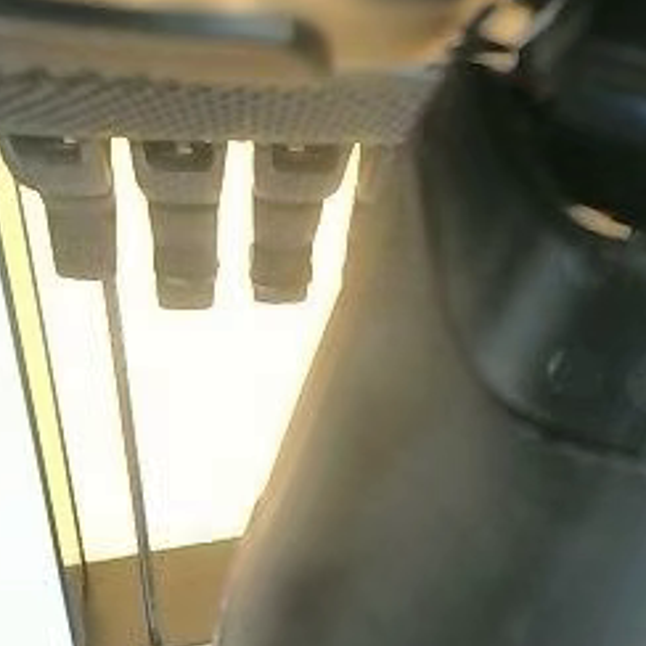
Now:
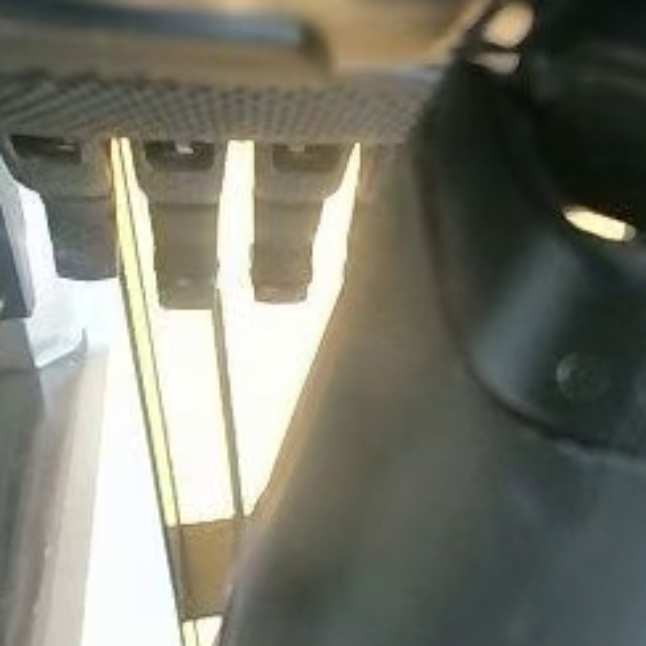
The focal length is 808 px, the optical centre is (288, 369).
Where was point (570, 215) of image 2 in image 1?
on the gripper
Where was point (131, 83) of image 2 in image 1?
on the gripper
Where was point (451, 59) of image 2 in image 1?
on the gripper
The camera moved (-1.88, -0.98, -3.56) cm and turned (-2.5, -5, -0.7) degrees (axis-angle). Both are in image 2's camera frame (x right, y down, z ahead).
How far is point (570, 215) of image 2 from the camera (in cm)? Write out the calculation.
In image 1: it moves with the camera, so can't triangulate
Depth ≈ 4.8 cm
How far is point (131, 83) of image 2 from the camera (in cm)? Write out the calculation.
In image 1: it moves with the camera, so can't triangulate
Depth ≈ 7.0 cm
